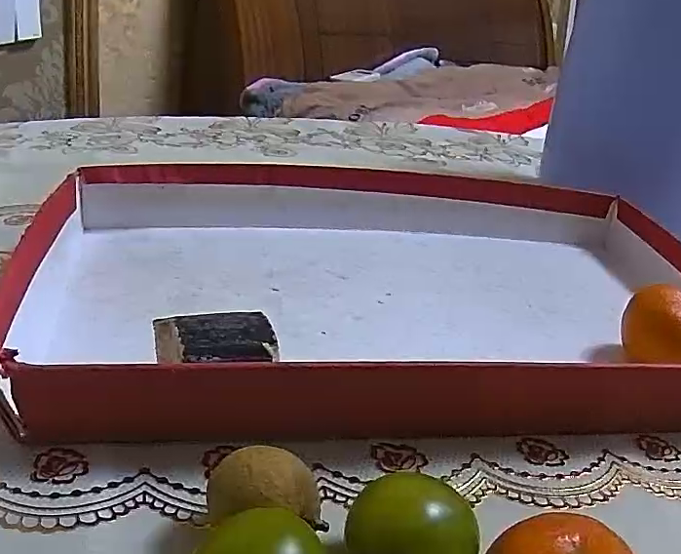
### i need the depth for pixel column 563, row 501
21.7 centimeters

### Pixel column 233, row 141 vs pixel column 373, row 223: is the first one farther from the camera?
Yes

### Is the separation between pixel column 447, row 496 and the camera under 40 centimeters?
Yes

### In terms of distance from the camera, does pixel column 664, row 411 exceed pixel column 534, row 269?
No

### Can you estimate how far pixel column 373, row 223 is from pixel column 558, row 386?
18.8 centimeters

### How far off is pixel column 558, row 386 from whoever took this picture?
23.4 centimeters

